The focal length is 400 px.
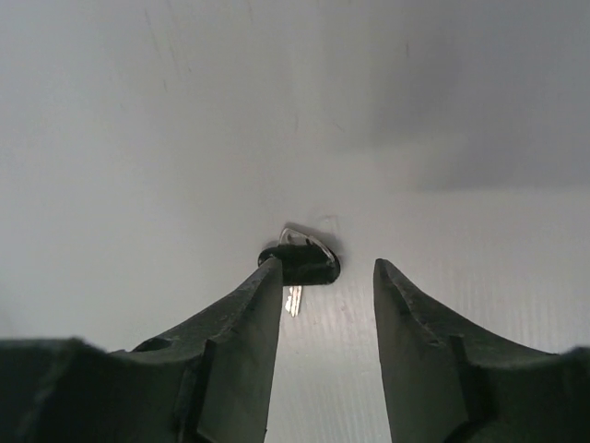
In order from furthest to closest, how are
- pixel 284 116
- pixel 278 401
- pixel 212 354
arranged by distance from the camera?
pixel 278 401, pixel 284 116, pixel 212 354

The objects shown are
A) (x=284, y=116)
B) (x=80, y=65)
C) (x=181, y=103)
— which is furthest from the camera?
(x=80, y=65)

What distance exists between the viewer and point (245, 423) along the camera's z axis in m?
0.084

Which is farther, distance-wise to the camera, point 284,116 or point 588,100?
point 284,116

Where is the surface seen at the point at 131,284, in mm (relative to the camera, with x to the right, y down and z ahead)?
(-111, 43, 281)

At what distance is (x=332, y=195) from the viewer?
7.25 inches

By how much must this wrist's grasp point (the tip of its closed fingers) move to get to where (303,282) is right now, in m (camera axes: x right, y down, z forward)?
(-0.007, 0.014, 0.054)

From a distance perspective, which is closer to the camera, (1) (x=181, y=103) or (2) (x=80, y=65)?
(1) (x=181, y=103)

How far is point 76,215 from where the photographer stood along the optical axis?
282 mm

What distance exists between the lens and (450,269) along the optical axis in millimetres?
169

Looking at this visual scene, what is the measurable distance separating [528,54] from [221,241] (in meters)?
0.171

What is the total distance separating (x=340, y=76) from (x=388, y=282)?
9.3cm

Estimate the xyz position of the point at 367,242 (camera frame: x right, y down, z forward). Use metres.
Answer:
(0.034, 0.010, 0.184)

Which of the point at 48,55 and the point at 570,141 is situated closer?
the point at 570,141

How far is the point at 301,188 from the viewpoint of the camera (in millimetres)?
191

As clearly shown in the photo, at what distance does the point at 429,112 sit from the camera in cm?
15.1

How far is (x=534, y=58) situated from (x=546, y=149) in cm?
3.2

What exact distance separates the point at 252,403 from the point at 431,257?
111 millimetres

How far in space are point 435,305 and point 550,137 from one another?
0.279ft

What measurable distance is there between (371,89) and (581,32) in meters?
0.074

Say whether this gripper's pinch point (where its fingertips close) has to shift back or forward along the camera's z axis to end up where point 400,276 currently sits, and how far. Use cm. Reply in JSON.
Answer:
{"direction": "back", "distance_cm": 3.0}

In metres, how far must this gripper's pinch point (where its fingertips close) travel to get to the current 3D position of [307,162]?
0.057

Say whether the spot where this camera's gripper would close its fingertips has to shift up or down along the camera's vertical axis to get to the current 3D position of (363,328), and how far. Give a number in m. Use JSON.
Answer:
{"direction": "down", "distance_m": 0.038}

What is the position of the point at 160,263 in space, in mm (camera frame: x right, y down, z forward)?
(-84, 27, 259)

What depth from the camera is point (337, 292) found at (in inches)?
7.96

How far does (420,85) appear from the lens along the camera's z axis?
0.489ft

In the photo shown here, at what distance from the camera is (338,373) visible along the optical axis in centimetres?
22.2
